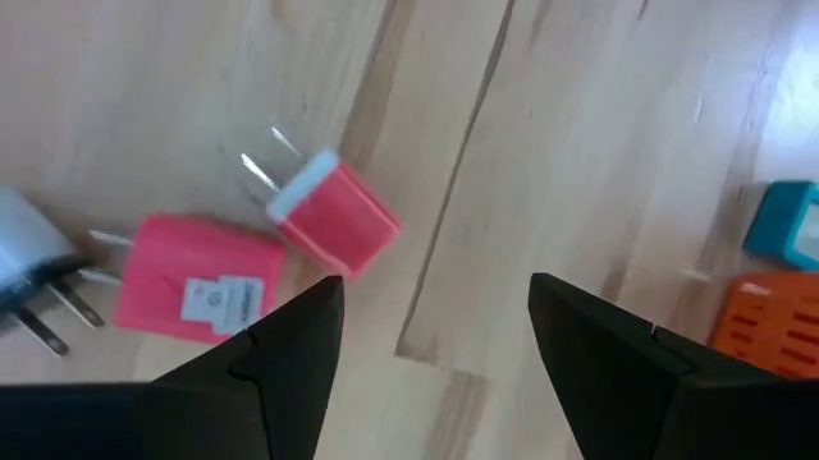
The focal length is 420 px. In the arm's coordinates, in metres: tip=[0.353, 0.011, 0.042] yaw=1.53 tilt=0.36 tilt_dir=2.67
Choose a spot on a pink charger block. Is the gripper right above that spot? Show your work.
Pink charger block: at (328, 215)
Going straight down, the gripper lands at: (409, 268)
Gap right in the image ~ -0.032 m
Gap up in the image ~ 0.022 m
Image right, in the arm's axes = (cos(yaw), sin(yaw)) = (cos(1.53), sin(1.53)) = (0.041, 0.999)
Image up, in the arm's axes = (-sin(yaw), cos(yaw)) = (-0.999, 0.041)
Move = gap right * image right + gap up * image up = -0.032 * (0.041, 0.999) + 0.022 * (-0.999, 0.041) = (-0.023, -0.031) m
Target = tip + move = (0.353, 0.011) + (-0.023, -0.031) = (0.330, -0.020) m
Distance to move = sqrt((-0.023)**2 + (-0.031)**2) = 0.039 m
Lined up (within 0.02 m)? 0.039 >= 0.02, so no
